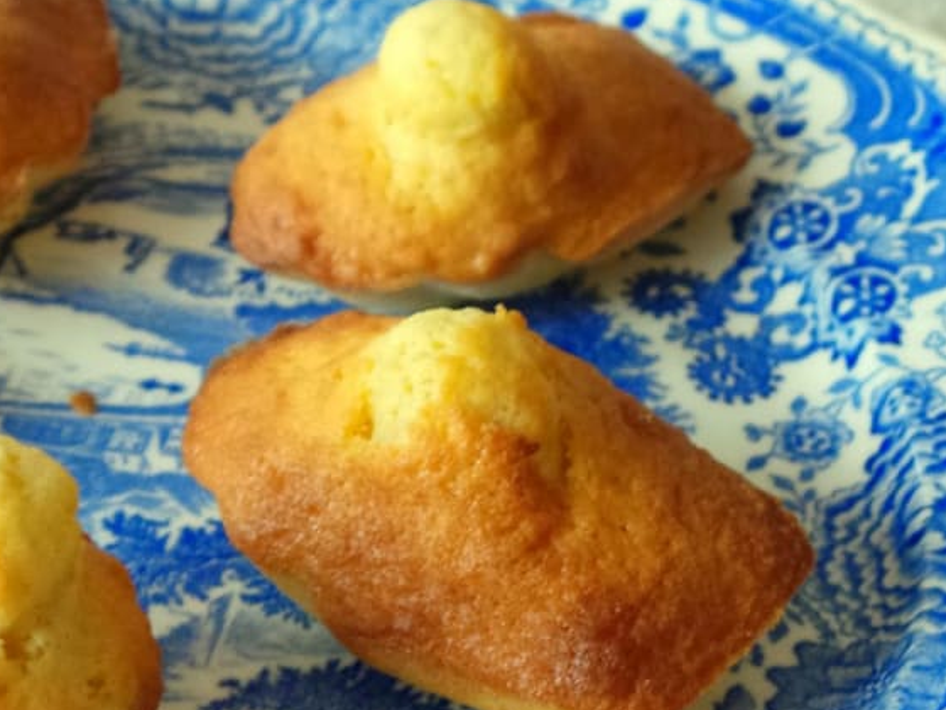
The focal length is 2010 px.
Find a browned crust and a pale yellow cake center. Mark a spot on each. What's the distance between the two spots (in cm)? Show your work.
Browned crust: pixel (497, 541), depth ≈ 22.2 cm
Pale yellow cake center: pixel (463, 379), depth ≈ 22.2 cm
Difference across the image ≈ 1.8 cm
Depth difference = 22.2 − 22.2 = 0.0 cm
Distance = √(difference across the image² + depth difference²) = √(1.8² + 0.0²) = 1.8 cm
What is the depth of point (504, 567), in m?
0.22
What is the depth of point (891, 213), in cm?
27.3
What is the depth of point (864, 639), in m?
0.24
